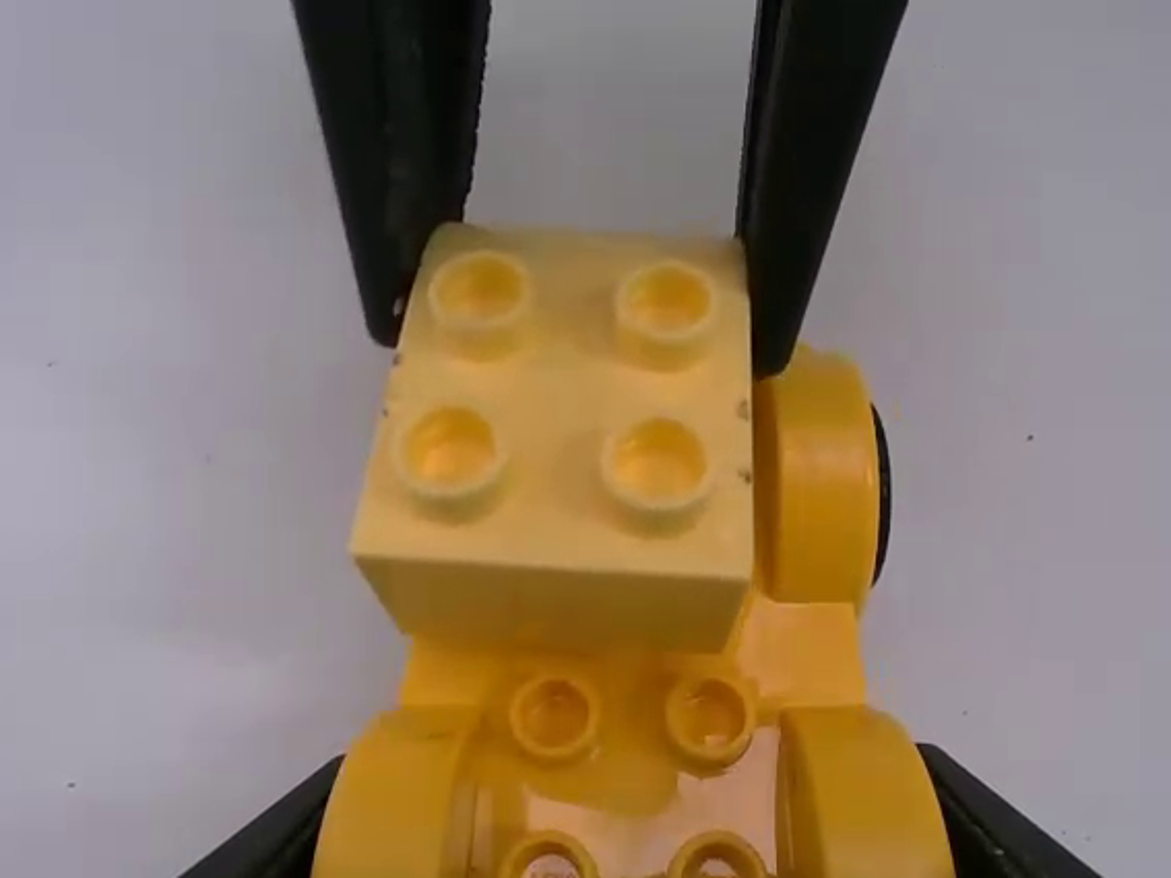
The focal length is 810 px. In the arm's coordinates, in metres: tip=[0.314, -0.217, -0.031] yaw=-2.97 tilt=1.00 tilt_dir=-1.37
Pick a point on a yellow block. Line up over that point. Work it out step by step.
Yellow block: at (558, 500)
Going straight down, the gripper lands at: (633, 796)
Error right in the image ≈ -0.004 m
Error up in the image ≈ 0.016 m
Image right, in the arm's axes = (cos(yaw), sin(yaw)) = (cos(-2.97), sin(-2.97)) = (-0.985, -0.171)
Image up, in the arm's axes = (-sin(yaw), cos(yaw)) = (0.171, -0.985)
Move = error right × image right + error up × image up = -0.004 × (-0.985, -0.171) + 0.016 × (0.171, -0.985) = (0.007, -0.015) m
Target = tip + move = (0.314, -0.217) + (0.007, -0.015) = (0.321, -0.232) m
Length of the move = √(0.007² + (-0.015)²) = 0.017 m
Lined up to begin with (within 0.02 m)? 0.017 < 0.02, so yes
